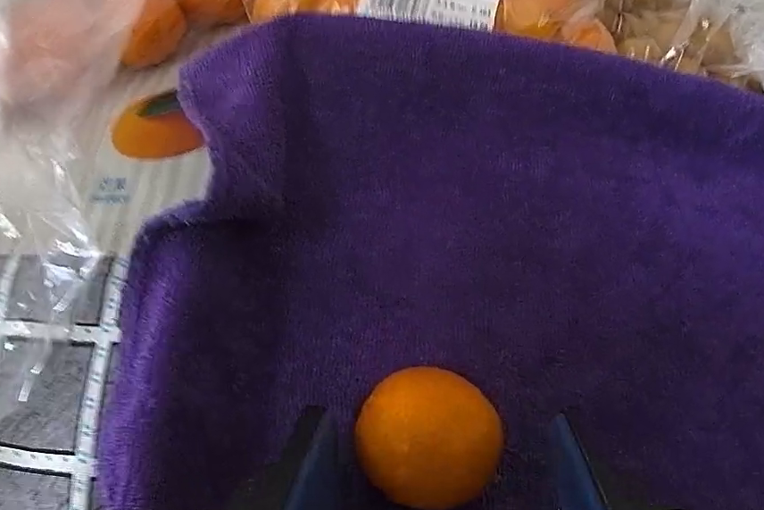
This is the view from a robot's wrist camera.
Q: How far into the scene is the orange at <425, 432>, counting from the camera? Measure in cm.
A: 11.5 cm.
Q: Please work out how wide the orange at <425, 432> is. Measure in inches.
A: 1.3 in.
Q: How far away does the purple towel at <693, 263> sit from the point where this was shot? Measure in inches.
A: 7.3 in.
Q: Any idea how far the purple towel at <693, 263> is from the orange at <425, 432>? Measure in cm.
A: 12.4 cm.
